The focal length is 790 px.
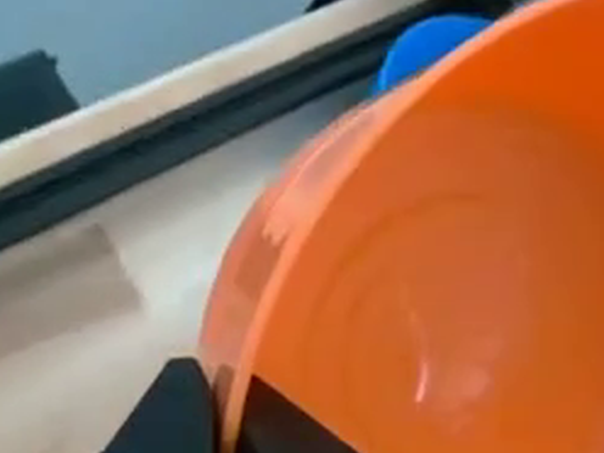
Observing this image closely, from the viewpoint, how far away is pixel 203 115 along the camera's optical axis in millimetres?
358

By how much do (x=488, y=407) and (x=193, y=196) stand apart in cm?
21.9

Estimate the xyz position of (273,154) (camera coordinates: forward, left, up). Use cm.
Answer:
(38.2, 1.5, 3.4)

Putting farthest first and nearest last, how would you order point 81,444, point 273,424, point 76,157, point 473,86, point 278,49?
point 278,49
point 76,157
point 81,444
point 473,86
point 273,424

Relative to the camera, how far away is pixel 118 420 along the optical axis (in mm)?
303

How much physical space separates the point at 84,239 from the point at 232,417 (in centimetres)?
25.0

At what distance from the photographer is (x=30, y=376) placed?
0.291 meters

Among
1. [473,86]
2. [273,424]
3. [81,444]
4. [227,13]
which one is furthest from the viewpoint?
[227,13]

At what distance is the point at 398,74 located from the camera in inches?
14.86

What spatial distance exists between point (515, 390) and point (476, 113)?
0.056 metres

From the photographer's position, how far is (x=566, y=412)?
6.40 inches

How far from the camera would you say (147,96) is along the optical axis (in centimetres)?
34.7

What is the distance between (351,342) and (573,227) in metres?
0.047

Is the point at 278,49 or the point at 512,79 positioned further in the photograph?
the point at 278,49

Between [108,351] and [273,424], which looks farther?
[108,351]

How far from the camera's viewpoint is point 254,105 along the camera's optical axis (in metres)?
0.370

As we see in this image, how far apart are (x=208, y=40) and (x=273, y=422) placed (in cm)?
140.6

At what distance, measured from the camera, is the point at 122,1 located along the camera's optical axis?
54.21 inches

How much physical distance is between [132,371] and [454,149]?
8.21 inches

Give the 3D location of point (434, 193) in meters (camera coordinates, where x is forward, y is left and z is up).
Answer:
(0.143, -0.022, 0.005)

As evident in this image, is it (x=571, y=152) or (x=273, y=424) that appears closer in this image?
(x=273, y=424)

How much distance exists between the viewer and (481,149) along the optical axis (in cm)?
14.3

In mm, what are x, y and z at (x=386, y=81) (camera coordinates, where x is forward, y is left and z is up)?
(371, -36, 65)
